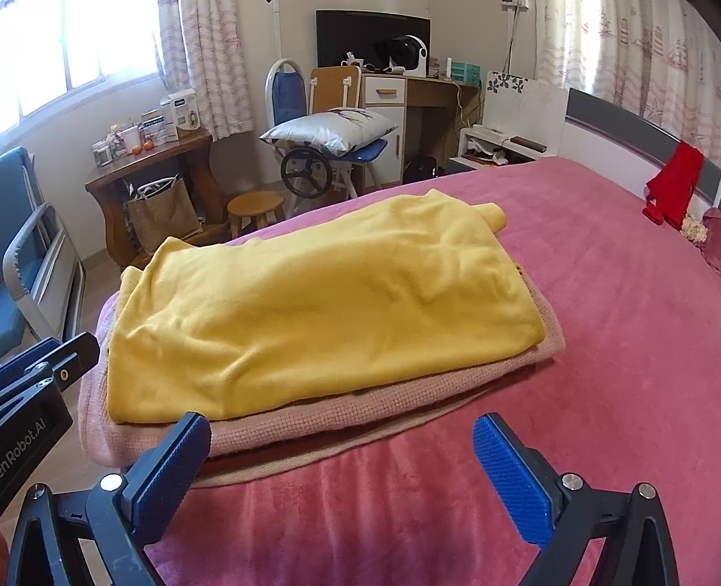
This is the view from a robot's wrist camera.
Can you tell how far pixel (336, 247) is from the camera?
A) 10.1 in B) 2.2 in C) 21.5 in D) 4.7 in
A
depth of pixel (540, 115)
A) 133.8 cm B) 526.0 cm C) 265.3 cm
A
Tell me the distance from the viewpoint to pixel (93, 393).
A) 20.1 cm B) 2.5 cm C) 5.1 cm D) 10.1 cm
A
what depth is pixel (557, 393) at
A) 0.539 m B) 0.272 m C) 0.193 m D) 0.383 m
B
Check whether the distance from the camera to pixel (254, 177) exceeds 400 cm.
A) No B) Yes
A
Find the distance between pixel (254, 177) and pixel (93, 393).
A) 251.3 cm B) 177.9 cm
B
